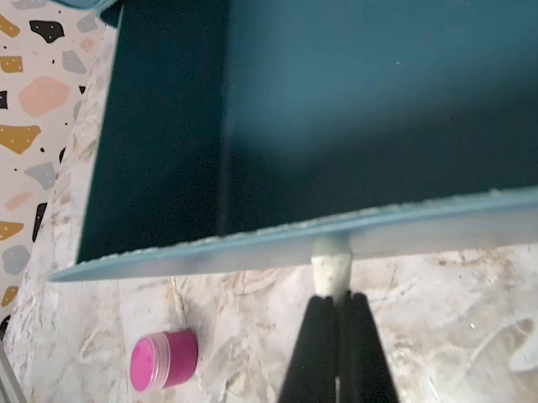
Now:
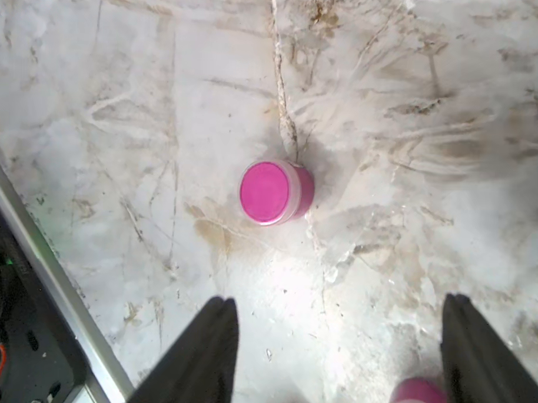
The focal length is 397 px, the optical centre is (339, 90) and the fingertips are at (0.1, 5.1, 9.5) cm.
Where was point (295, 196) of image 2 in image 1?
[165, 356]
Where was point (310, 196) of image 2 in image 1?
[195, 353]
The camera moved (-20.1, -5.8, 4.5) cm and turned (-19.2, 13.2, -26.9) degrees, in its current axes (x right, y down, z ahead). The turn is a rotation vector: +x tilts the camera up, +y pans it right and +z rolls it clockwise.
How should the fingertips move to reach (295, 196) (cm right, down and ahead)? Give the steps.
Match in image 1: (165, 356)
Lens distortion: small
With the camera's turn undone = (165, 356) rotated by (19.2, -13.2, 26.9) degrees = (-6, 98)
Disparity in x = -6 - 295 = -301 px
Pixels from centre = -6 - 339 = -345 px
Depth = (focal length × move right - pixels from centre × move ahead) / disparity = (397 × (-20.1) - (-345) × 4.5) / (-301) = (-7979.7 - (-1552.5)) / (-301) = -6427.2 / (-301) = 21.4 cm
Right of the camera ≈ -2.4 cm
Down from the camera ≈ 5.4 cm
From the fingertips = (right, down, depth) - fingertips = (-2.4, 5.4, 21.4) - (0.1, 5.1, 9.5) = (-2.5, 0.3, 11.9) cm
Is that point where the fingertips would close? no
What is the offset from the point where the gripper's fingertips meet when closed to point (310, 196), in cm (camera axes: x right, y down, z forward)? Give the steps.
Match in image 1: (195, 353)
Lens distortion: small
With the camera's turn undone = (195, 353) rotated by (19.2, -13.2, 26.9) degrees = (29, 107)
Disparity in x = 29 - 310 = -281 px
Pixels from centre = 29 - 339 = -310 px
Depth = (focal length × move right - pixels from centre × move ahead) / disparity = (397 × (-20.1) - (-310) × 4.5) / (-281) = (-7979.7 - (-1395)) / (-281) = -6584.7 / (-281) = 23.4 cm
Right of the camera ≈ -1.7 cm
Down from the camera ≈ 5.9 cm
From the fingertips = (right, down, depth) - fingertips = (-1.7, 5.9, 23.4) - (0.1, 5.1, 9.5) = (-1.8, 0.8, 13.9) cm
Is that point where the fingertips would close? no
